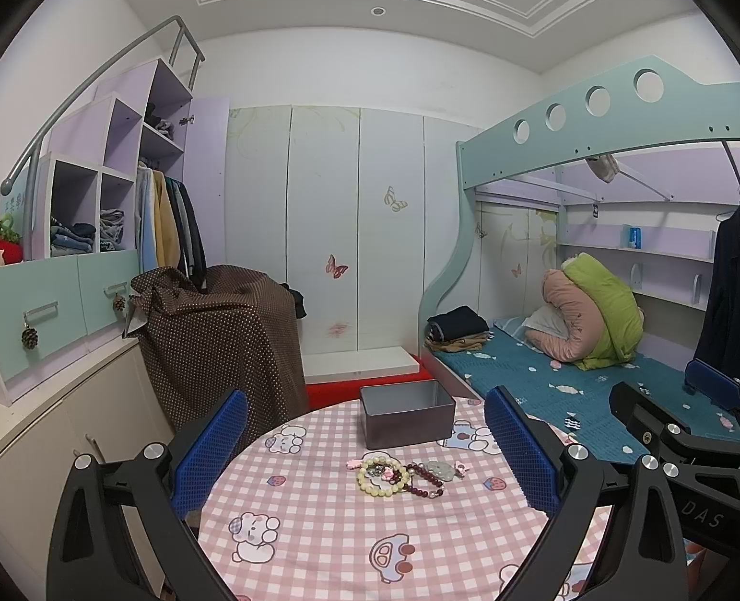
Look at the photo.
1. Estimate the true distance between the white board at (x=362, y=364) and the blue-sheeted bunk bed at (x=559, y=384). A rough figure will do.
~3 feet
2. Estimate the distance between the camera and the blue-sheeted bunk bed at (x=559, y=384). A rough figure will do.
~4 feet
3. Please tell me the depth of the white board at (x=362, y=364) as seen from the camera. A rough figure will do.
~5 feet
